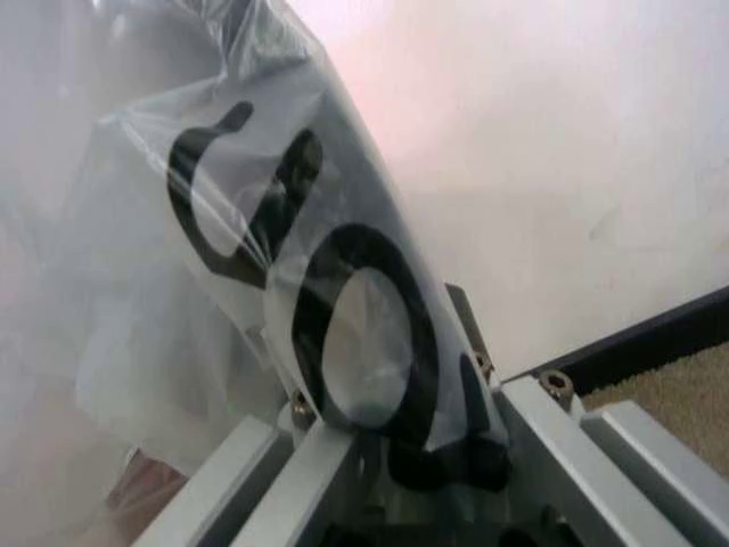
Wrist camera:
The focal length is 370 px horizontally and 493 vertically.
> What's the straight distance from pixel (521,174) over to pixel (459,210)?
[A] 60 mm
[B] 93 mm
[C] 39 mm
A
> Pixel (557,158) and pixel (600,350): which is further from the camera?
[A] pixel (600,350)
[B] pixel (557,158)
A
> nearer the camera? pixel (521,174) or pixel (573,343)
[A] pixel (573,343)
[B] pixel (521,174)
B
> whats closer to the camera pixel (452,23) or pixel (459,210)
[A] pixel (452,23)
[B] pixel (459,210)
A
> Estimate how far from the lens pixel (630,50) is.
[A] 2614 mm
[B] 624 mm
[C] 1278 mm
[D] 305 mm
D
